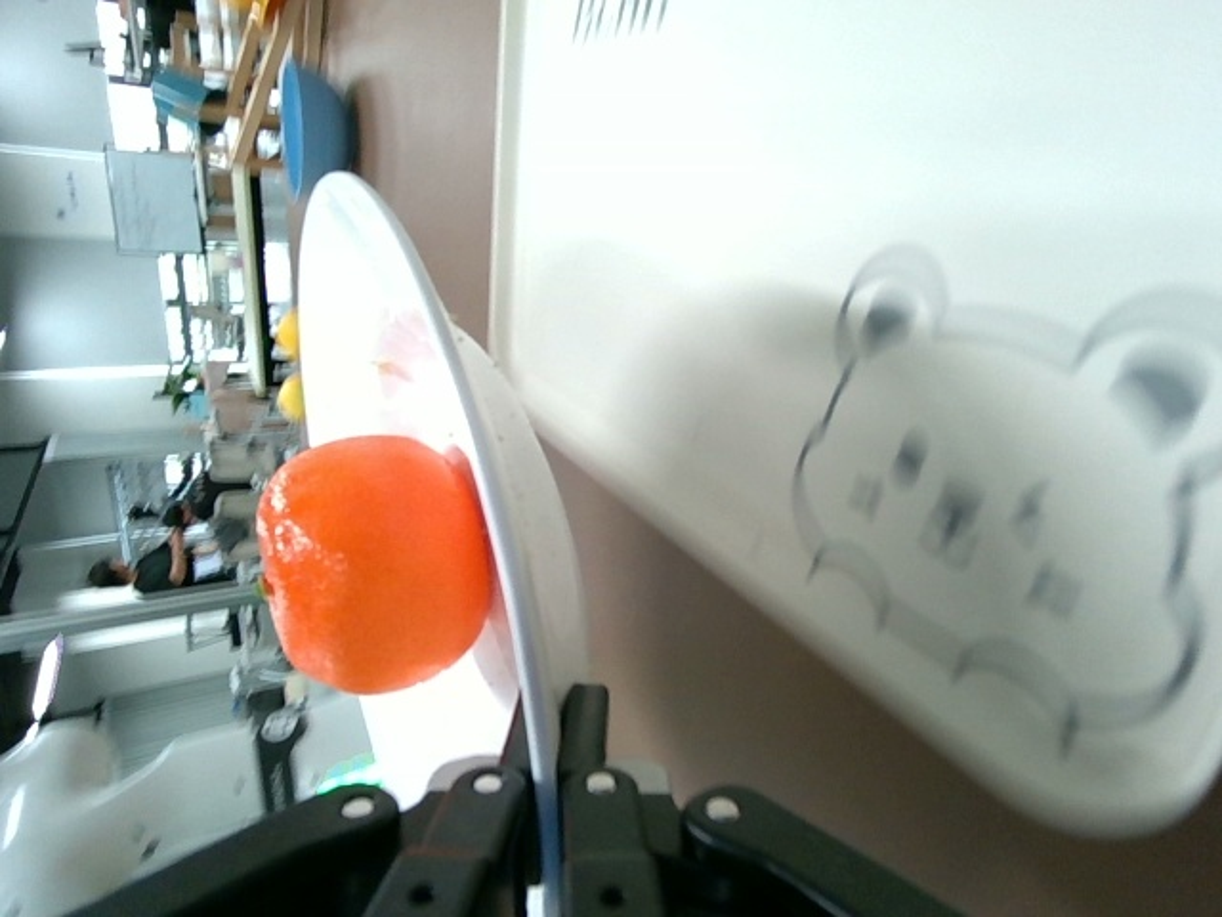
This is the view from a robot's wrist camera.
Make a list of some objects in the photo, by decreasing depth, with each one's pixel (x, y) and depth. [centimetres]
1. blue bowl: [317, 127]; 71.2 cm
2. orange fruit: [379, 566]; 18.3 cm
3. white bear tray: [902, 321]; 18.3 cm

